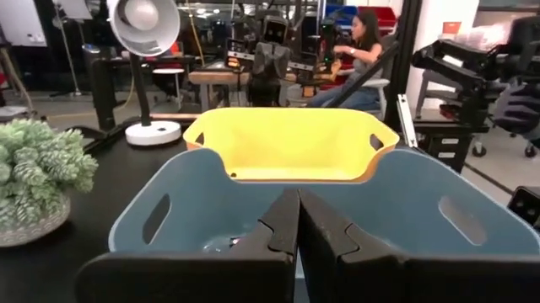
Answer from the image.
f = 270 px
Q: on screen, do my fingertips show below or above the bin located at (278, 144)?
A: below
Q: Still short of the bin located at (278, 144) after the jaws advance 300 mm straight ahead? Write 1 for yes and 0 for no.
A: 1
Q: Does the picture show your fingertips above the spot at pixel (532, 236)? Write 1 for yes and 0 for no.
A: 1
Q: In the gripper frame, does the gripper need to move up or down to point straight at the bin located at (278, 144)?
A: down
